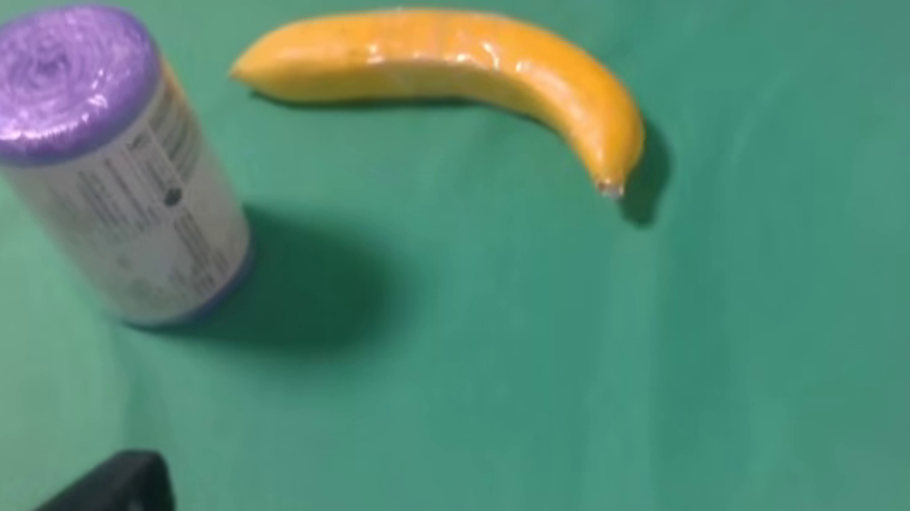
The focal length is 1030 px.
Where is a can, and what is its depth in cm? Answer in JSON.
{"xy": [112, 166], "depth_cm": 32.3}
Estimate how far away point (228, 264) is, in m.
0.393
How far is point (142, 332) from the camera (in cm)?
39.7
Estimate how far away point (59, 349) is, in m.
0.396
